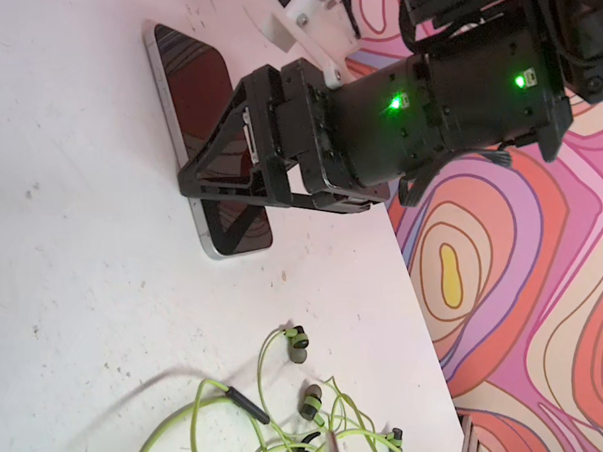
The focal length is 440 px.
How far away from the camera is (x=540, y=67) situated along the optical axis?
20.3 cm

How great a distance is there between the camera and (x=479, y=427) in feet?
2.165

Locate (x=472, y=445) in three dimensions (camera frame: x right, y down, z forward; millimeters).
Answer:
(255, 306, 627)

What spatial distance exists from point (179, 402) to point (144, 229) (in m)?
0.087

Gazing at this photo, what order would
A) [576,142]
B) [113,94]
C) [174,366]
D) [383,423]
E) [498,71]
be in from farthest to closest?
[576,142], [383,423], [113,94], [174,366], [498,71]

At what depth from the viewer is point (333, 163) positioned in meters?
0.239

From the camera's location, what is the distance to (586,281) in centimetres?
56.4

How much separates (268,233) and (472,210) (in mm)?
405

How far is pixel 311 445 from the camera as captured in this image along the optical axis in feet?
0.995

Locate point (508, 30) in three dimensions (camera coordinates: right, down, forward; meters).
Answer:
(0.099, -0.087, 0.206)

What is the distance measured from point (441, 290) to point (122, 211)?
0.530 metres

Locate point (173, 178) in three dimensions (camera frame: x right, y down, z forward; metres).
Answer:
(-0.076, -0.027, 0.280)

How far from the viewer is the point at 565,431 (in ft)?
1.977

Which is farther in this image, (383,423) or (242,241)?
(383,423)

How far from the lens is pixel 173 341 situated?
239mm

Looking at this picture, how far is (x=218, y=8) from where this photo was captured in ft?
1.293

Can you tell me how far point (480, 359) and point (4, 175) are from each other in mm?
633

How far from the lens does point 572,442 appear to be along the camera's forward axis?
601 millimetres

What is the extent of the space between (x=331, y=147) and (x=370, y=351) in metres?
0.252

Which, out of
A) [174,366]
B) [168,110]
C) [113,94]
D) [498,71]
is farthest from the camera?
[168,110]

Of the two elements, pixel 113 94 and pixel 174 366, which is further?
pixel 113 94

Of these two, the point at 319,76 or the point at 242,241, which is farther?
the point at 242,241

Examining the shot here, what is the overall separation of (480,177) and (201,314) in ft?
1.595
